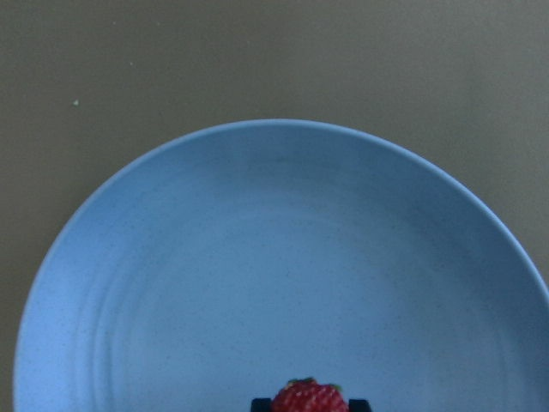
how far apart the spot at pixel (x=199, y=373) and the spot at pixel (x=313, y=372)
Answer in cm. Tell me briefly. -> Straight line: 5.3 centimetres.
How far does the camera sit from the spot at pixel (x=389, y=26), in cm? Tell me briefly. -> Roughly 18.0 centimetres from the viewpoint.
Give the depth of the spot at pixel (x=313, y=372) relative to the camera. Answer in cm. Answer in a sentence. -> I'd say 17.9 centimetres.
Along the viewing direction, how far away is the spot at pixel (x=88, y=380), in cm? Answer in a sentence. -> The camera is 17.8 centimetres from the spot at pixel (x=88, y=380).
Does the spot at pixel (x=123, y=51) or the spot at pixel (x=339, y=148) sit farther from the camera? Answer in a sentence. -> The spot at pixel (x=123, y=51) is further away.
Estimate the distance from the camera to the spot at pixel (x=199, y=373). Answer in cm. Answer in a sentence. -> The spot at pixel (x=199, y=373) sits about 18.4 centimetres away.
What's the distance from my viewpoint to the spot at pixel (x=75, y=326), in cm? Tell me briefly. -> Around 17.5 centimetres.
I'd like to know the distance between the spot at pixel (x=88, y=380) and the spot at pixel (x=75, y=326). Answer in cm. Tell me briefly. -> Somewhere around 2.6 centimetres.
